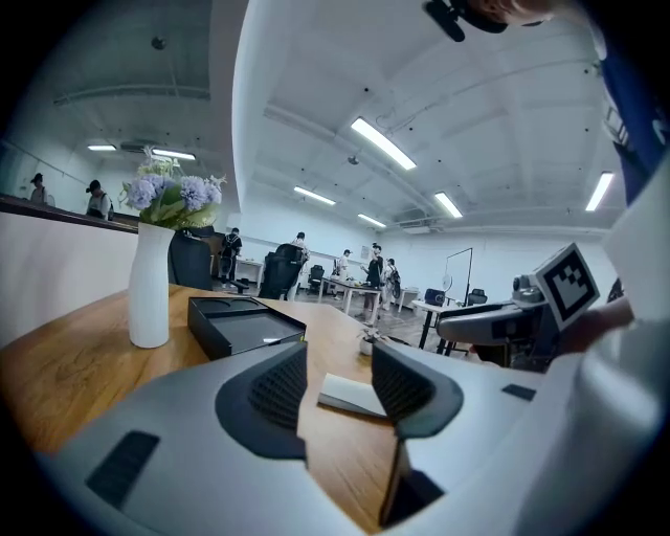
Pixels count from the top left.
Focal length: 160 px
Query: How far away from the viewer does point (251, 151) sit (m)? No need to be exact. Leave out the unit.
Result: 2.5
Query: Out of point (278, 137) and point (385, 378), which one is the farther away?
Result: point (278, 137)
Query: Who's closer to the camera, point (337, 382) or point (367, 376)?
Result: point (337, 382)
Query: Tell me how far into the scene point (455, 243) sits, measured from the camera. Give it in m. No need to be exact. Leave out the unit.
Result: 4.3
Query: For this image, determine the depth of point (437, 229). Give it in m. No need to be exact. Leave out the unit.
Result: 4.7
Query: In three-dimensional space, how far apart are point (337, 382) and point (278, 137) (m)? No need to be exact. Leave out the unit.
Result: 4.0
